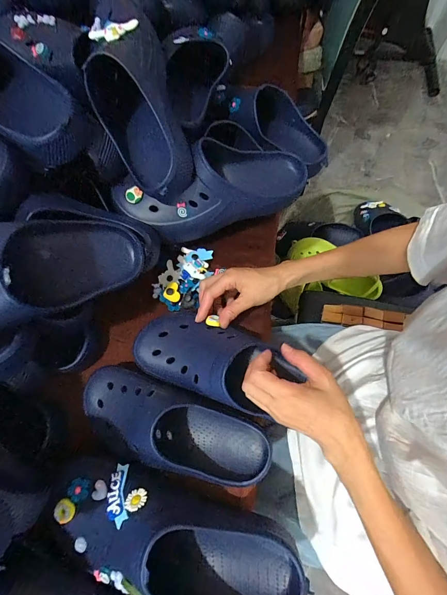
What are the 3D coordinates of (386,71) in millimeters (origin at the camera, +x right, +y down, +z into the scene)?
(873, -1213, 1547)

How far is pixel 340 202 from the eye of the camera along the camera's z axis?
1030 mm

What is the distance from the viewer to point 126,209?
447 millimetres

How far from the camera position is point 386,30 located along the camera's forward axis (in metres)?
1.385

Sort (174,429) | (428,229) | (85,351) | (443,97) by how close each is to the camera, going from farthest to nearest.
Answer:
(443,97)
(85,351)
(174,429)
(428,229)

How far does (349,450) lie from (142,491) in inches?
8.92

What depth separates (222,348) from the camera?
14.76 inches

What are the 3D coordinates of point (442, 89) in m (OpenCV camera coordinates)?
(1.137, -1.078, 1.498)

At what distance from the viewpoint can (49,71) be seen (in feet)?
1.453

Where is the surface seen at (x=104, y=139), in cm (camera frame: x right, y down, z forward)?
(-16.1, -21.3, 38.9)

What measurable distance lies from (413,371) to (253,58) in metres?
0.775

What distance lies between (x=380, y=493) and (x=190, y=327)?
10.99 inches

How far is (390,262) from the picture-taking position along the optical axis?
16.26 inches

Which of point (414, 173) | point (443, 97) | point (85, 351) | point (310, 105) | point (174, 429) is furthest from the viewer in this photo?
point (443, 97)

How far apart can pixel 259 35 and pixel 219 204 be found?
572 mm

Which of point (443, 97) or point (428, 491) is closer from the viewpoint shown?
point (428, 491)

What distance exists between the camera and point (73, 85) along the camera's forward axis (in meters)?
0.436

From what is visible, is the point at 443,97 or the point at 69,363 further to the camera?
the point at 443,97

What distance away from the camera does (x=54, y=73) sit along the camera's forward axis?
1.448 feet

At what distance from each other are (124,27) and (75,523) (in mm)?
597

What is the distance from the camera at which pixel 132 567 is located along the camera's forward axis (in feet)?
0.961
